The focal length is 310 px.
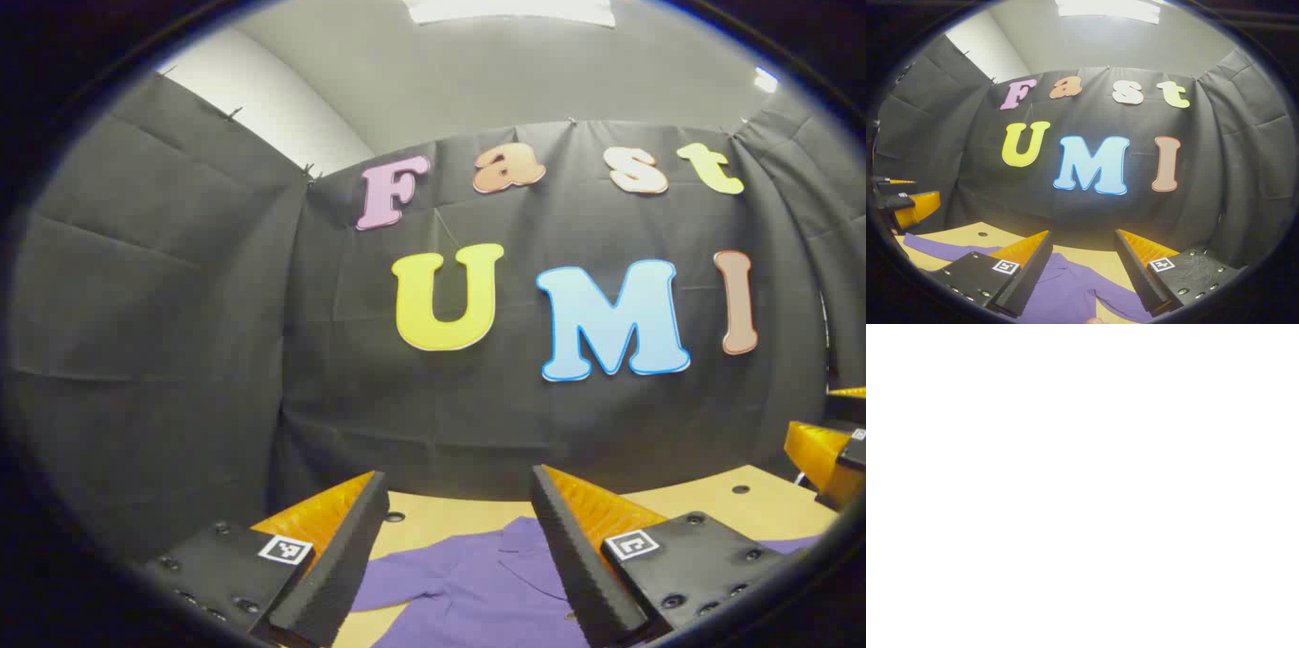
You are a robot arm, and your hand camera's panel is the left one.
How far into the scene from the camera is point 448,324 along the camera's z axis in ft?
2.95

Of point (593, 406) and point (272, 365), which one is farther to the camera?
point (272, 365)

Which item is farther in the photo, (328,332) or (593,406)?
(328,332)

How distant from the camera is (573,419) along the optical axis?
2.189ft

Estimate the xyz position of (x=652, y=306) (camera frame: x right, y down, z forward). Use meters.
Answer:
(0.551, -0.054, 0.623)

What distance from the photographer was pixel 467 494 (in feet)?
2.40

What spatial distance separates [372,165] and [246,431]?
55.92 inches

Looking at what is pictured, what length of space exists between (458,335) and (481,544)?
63.4 centimetres

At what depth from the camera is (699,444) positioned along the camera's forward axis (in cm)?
50.8

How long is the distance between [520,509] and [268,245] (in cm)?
148.0

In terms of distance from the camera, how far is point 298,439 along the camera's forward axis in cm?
102.8

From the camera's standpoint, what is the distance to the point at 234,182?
1.00 m

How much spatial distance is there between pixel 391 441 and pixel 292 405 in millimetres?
480

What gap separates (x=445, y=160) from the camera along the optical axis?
1.11 meters

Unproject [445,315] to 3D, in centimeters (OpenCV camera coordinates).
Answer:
(4.0, -2.8, 91.4)

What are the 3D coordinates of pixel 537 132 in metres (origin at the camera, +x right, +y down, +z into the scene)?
(0.395, -0.887, 0.938)

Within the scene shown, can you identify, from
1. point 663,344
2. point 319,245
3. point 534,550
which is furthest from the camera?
point 319,245

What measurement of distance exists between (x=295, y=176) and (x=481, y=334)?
4.787 ft

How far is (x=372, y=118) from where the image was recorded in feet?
8.37

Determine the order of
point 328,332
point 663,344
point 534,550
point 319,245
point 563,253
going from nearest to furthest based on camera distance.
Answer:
1. point 534,550
2. point 663,344
3. point 563,253
4. point 328,332
5. point 319,245

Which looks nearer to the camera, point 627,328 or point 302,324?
point 627,328

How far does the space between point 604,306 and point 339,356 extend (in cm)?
86.9

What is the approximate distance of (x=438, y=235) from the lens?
100.3 cm
